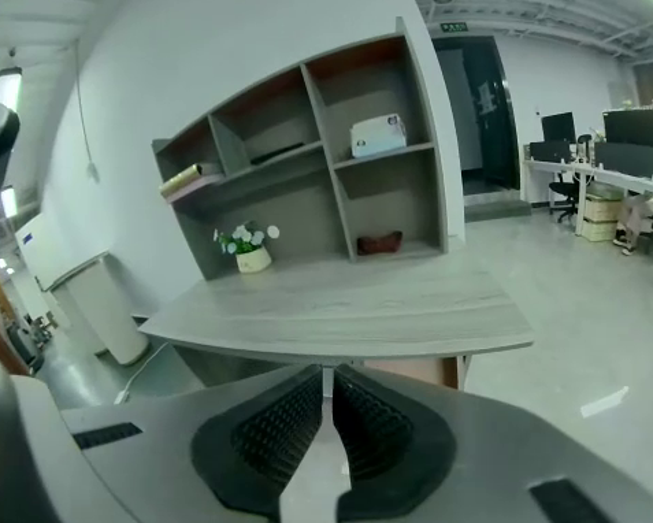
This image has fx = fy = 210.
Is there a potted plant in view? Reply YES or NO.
YES

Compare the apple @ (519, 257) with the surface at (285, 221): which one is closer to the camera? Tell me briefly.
I don't see the apple anywhere in the frame.

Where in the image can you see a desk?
(345, 312)

